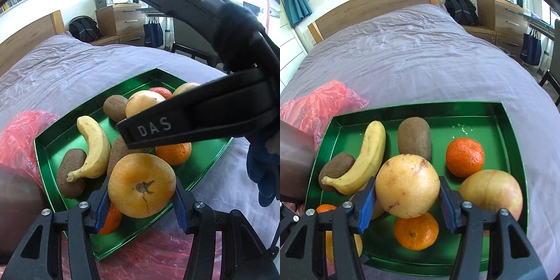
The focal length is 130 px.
1. What depth does the camera see the speckled yellow fruit at pixel (x=408, y=185) at (centimeters)? Digits only.
8.7
2. What depth does the camera see the bed at pixel (x=432, y=54) at (centimeters)? Digits only.
32.9
3. What depth does the camera see the green tray at pixel (x=514, y=138) at (centimeters)? Digits only.
14.2
4. What depth does the camera see the kiwi at pixel (x=335, y=168) at (centimeters)? Digits only.
15.1
5. What depth does the camera see the apple at pixel (x=493, y=194) at (centimeters)? Digits only.
8.3
